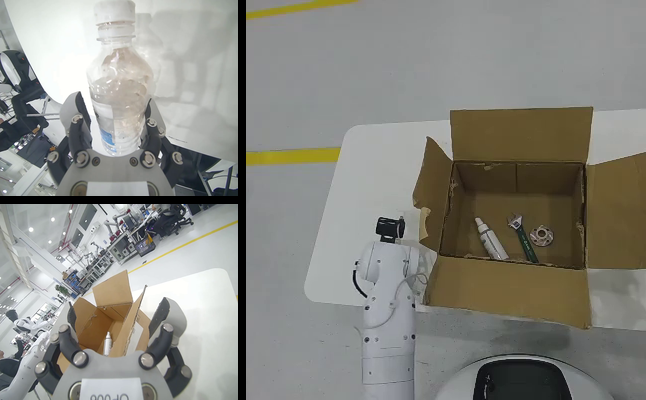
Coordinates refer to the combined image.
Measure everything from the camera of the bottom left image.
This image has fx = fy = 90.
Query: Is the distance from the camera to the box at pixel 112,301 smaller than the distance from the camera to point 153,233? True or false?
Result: true
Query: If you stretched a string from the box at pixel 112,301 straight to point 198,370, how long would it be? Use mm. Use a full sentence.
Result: The distance separating the box at pixel 112,301 and point 198,370 is roughly 359 mm.
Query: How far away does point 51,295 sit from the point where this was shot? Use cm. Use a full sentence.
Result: The camera sees point 51,295 at a depth of 620.7 cm.
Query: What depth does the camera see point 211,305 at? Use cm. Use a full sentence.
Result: The camera sees point 211,305 at a depth of 26.7 cm.
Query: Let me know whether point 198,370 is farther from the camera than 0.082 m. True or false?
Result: true
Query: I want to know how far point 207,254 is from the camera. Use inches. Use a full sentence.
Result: Point 207,254 is at a depth of 43.5 in.
